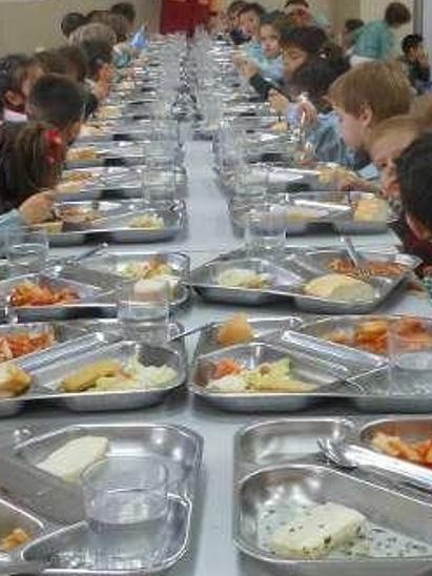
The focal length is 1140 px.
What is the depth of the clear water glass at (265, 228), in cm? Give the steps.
Endpoints: (265, 201), (265, 256)
True size ~ 12.4 cm
Size in pixels = 256 - 201 = 55 px
Depth = focal length * true size / size in pixels = 1140 * 12.4 / 55 = 257.0 cm
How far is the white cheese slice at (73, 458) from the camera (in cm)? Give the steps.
Endpoints: (54, 475), (102, 436)
True size ~ 8.1 cm
Size in pixels = sqrt((102 - 54)**2 + (475 - 436)**2) = 62 px
Depth = focal length * true size / size in pixels = 1140 * 8.1 / 62 = 148.9 cm
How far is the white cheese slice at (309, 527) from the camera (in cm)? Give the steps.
Endpoints: (274, 553), (354, 509)
True size ~ 10.1 cm
Size in pixels = sqrt((354 - 274)**2 + (553 - 509)**2) = 91 px
Depth = focal length * true size / size in pixels = 1140 * 10.1 / 91 = 126.5 cm
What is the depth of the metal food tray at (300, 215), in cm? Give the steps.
Endpoints: (231, 215), (390, 212)
True size ~ 39.7 cm
Size in pixels = sqrt((390 - 231)**2 + (215 - 212)**2) = 159 px
Depth = focal length * true size / size in pixels = 1140 * 39.7 / 159 = 284.6 cm
